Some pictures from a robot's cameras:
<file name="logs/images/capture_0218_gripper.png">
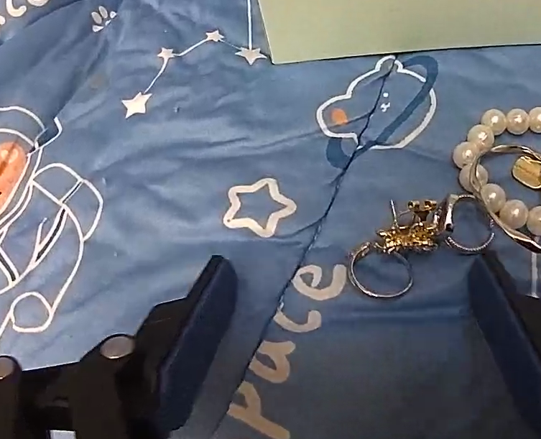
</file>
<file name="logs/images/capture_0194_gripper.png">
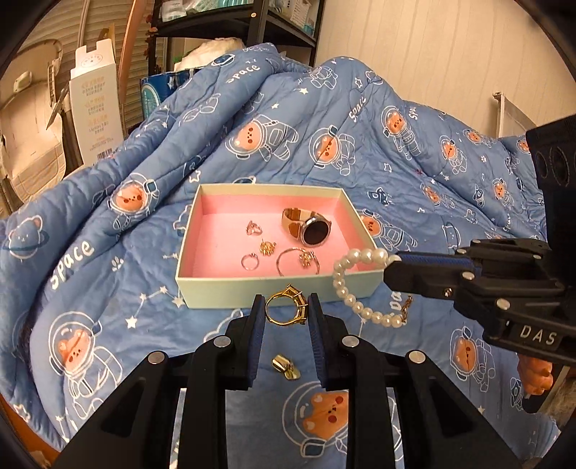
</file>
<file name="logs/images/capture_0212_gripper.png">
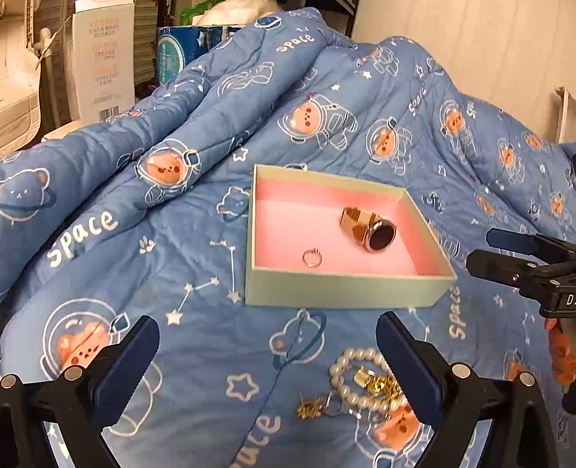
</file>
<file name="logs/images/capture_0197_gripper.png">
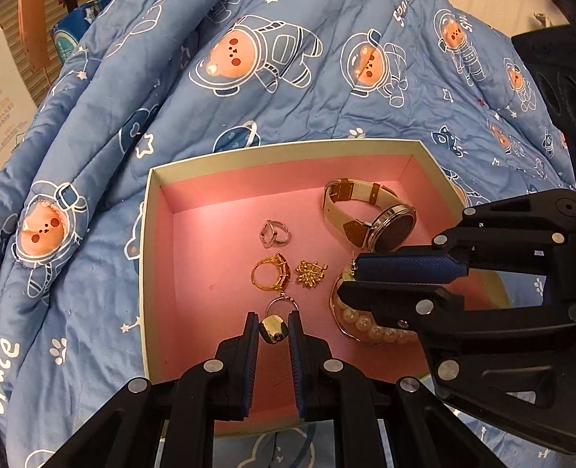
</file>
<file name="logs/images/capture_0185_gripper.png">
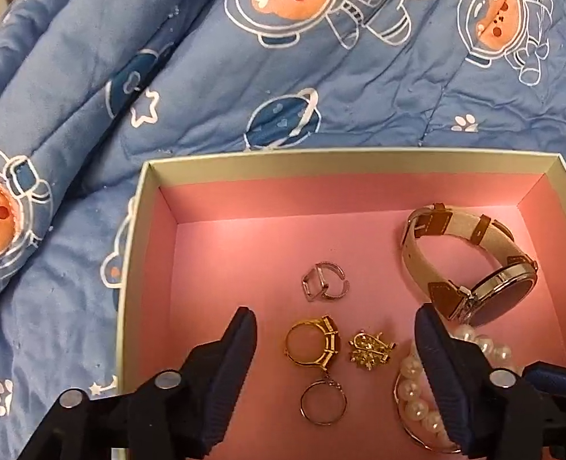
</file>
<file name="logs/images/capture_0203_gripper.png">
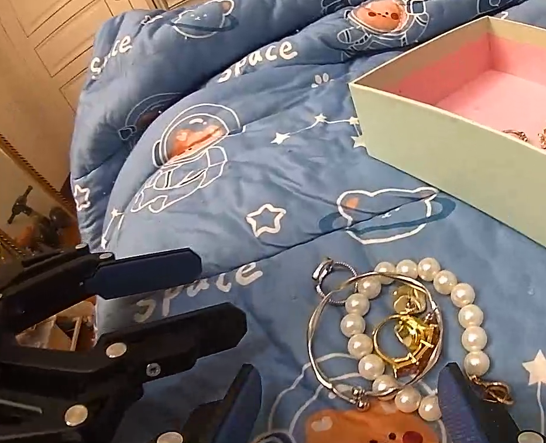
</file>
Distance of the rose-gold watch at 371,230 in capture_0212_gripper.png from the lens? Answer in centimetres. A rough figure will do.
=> 28 cm, roughly.
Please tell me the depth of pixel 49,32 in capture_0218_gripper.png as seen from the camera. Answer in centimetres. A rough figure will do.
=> The depth is 19 cm.
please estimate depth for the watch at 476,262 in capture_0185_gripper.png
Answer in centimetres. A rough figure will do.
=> I'd estimate 16 cm.
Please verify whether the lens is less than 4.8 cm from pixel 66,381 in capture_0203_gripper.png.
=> No
